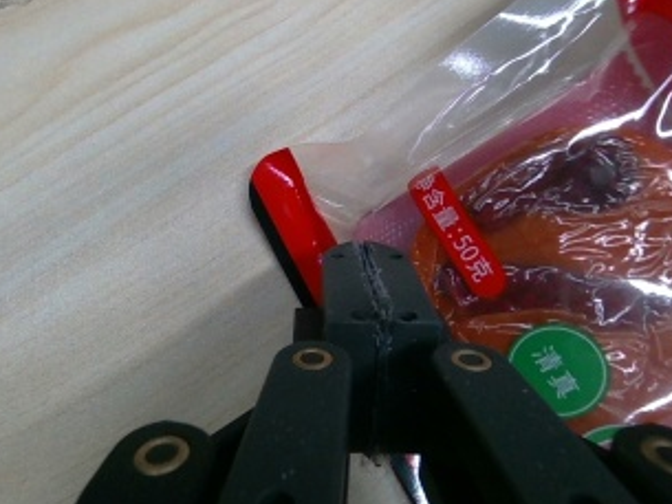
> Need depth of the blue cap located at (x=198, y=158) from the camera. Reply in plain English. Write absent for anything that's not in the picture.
absent
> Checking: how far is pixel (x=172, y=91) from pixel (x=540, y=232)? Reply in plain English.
The real-world distance between pixel (x=172, y=91) and pixel (x=540, y=232) is approximately 3.8 inches.
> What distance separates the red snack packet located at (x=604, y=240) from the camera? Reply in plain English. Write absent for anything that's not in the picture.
The red snack packet located at (x=604, y=240) has a depth from the camera of 4.3 inches.
